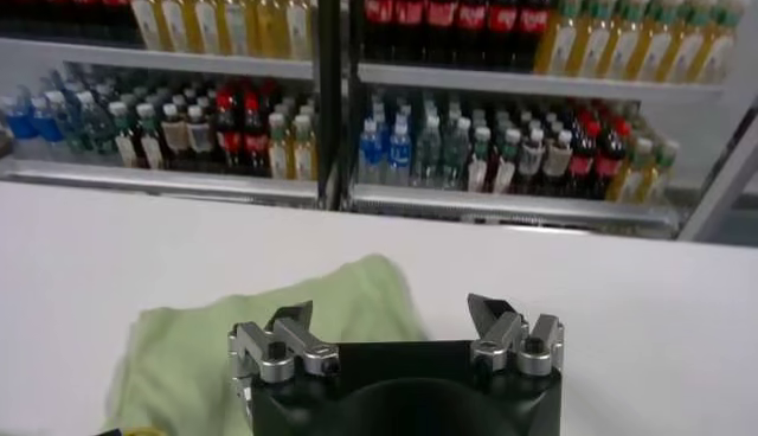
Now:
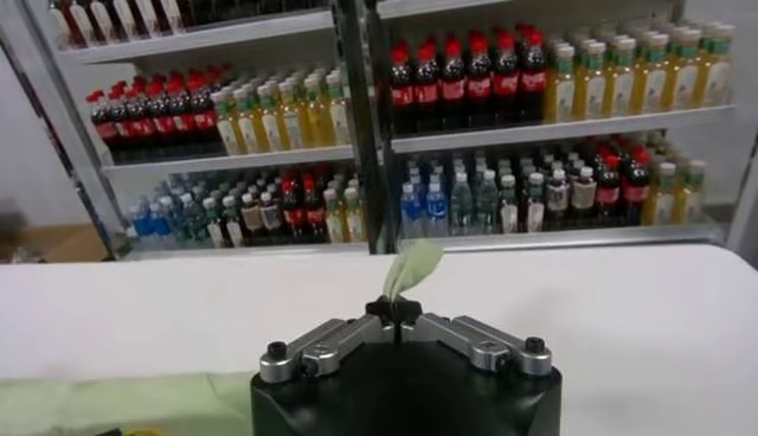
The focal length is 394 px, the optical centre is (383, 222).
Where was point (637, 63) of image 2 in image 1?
[644, 21]
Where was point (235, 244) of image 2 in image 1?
[151, 165]
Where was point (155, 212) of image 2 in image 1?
[40, 110]
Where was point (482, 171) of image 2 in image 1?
[456, 118]
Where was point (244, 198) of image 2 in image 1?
[166, 109]
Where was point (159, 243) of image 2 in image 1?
[45, 151]
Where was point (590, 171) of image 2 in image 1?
[569, 136]
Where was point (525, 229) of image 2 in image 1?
[490, 189]
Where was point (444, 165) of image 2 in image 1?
[413, 105]
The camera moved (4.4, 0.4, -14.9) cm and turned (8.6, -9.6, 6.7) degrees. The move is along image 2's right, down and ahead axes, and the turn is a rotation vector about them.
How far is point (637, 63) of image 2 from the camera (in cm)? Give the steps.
In image 1: (644, 21)
Lens distortion: small
Without the rotation = (644, 21) rotated by (-8.6, 9.6, -6.7) degrees = (702, 37)
Parallax in x = 702 − 637 = 65 px
Pixels from centre = 702 − 383 = 319 px
Depth = (focal length × move right − pixels from centre × move ahead) ÷ parallax = (394 × 4.4 − 319 × (-14.9)) ÷ 65 = (1733.6 − (-4753.1)) ÷ 65 = 6486.7 ÷ 65 = 99.8 cm
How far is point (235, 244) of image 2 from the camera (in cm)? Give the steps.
In image 1: (151, 165)
Lens distortion: small
Without the rotation = (151, 165) rotated by (-8.6, 9.6, -6.7) degrees = (232, 248)
Parallax in y = 248 − 244 = 4 px, too small to triangulate
Depth by eye ≈ 134.8 cm
